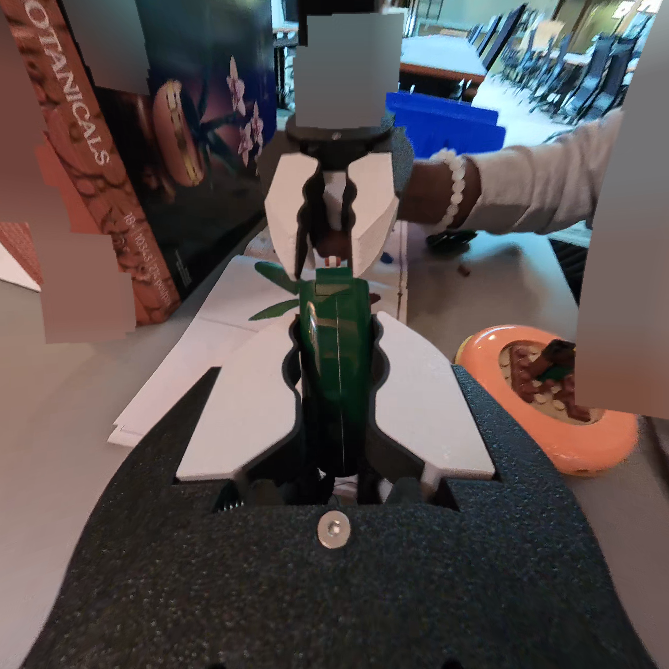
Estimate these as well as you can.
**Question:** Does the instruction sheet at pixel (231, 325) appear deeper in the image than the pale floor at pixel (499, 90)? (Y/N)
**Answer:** N

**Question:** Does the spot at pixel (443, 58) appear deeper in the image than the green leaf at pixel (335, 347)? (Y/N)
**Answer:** Y

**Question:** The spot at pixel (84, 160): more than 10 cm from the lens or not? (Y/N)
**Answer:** Y

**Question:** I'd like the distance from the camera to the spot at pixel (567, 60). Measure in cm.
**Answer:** Around 425.5 cm.

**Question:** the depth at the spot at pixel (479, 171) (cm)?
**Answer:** Its depth is about 27.7 cm.

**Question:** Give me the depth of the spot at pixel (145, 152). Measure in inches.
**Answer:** 7.0 in, roughly.

